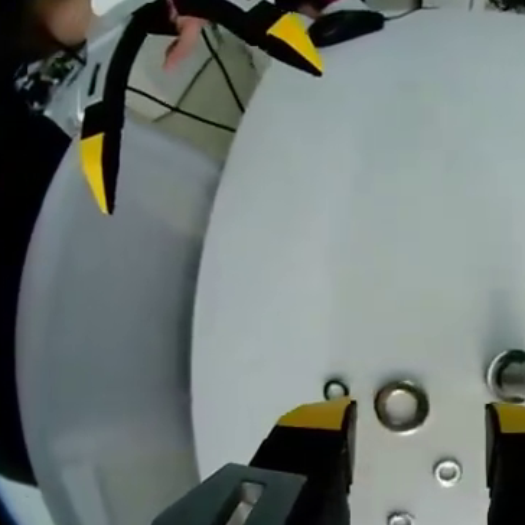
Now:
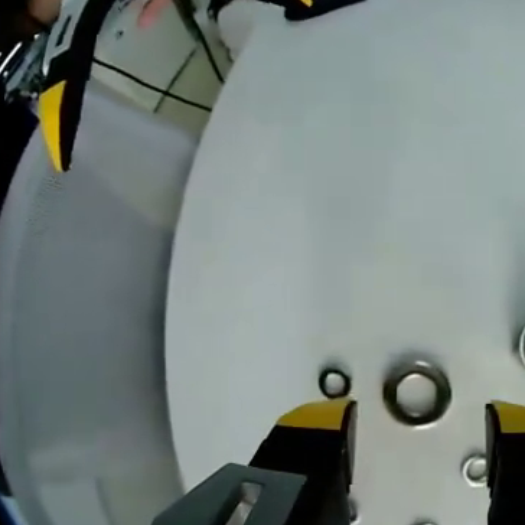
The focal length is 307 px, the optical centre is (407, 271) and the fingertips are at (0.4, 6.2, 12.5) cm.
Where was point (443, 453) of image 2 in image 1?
[419, 457]
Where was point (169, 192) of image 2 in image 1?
[195, 207]
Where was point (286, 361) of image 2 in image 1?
[293, 372]
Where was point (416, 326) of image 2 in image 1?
[404, 352]
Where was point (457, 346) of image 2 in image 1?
[437, 370]
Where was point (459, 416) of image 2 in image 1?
[434, 426]
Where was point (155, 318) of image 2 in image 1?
[181, 323]
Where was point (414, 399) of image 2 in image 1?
[398, 410]
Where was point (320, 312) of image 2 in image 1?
[327, 333]
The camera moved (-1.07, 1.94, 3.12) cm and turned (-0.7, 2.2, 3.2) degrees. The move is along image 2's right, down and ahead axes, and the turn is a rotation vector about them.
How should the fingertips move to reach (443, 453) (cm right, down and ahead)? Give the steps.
Match in image 1: (419, 457)
Lens distortion: noticeable, but triangulation still works here
Corrected for the turn = (419, 457) rotated by (0.7, -2.2, -3.2) degrees = (417, 451)
Disparity in x = 417 - 443 = -26 px
Pixels from centre = 417 - 407 = 10 px
Depth = (focal length · move right - pixels from centre · move ahead) / disparity = (307 · (-1.07) - 10 · 3.12) / (-26) = (-328.49 - 31.2) / (-26) = -359.69 / (-26) = 13.8 cm
Right of the camera ≈ 1.9 cm
Down from the camera ≈ 9.4 cm
Offset = (right, down, depth) - fingertips = (1.9, 9.4, 13.8) - (0.4, 6.2, 12.5) = (1.5, 3.2, 1.3) cm
Between the fingers? no
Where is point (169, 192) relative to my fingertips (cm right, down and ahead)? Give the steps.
Match in image 1: (195, 207)
Lens distortion: too large to triangulate
Estimated depth ≈ 19.5 cm
Right of the camera ≈ -20.1 cm
Down from the camera ≈ -6.7 cm
Offset = (right, down, depth) - fingertips = (-20.1, -6.7, 19.5) - (0.4, 6.2, 12.5) = (-20.5, -12.9, 7.0) cm
Between the fingers? no
